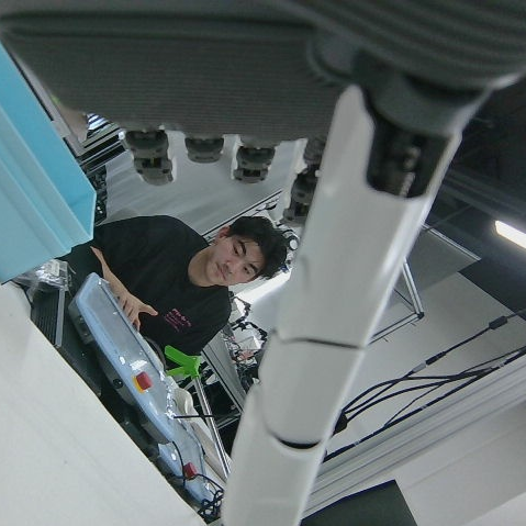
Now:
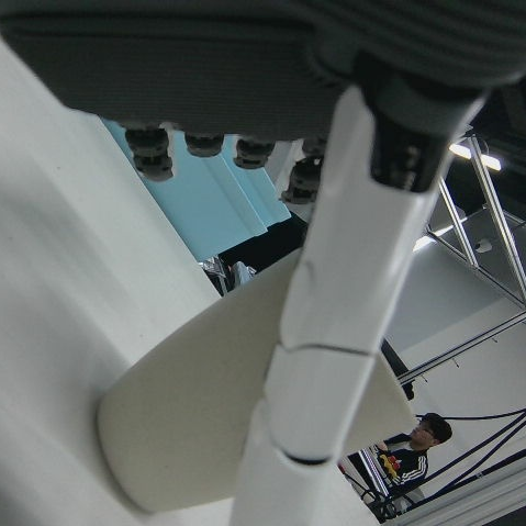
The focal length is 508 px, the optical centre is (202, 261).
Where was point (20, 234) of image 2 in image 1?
out of view
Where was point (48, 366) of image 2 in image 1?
out of view
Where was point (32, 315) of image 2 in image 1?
out of view
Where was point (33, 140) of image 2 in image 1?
out of view
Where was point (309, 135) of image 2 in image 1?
on the gripper
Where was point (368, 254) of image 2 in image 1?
moved
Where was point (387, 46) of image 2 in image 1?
on the gripper
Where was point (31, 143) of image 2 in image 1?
out of view
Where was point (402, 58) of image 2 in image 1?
on the gripper
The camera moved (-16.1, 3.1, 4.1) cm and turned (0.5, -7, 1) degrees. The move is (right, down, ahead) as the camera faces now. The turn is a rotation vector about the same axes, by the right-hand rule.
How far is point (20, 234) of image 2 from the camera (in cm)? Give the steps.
Same point in image 1: out of view, so can't triangulate
Depth ≈ 22.6 cm
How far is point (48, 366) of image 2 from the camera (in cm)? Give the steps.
Same point in image 1: out of view, so can't triangulate
Depth ≈ 19.1 cm
